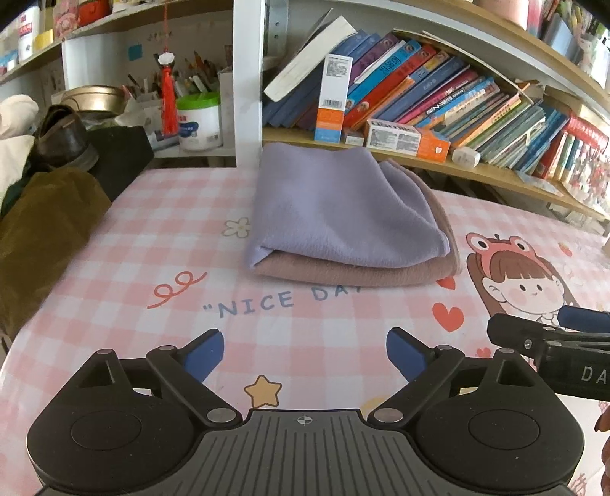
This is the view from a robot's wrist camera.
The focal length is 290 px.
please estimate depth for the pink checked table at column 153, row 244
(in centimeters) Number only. 28.2
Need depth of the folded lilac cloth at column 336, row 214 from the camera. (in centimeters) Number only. 25.4
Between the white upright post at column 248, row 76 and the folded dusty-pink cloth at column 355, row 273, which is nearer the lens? folded dusty-pink cloth
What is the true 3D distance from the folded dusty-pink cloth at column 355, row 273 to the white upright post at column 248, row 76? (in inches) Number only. 11.9
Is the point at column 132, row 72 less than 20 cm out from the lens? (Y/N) N.
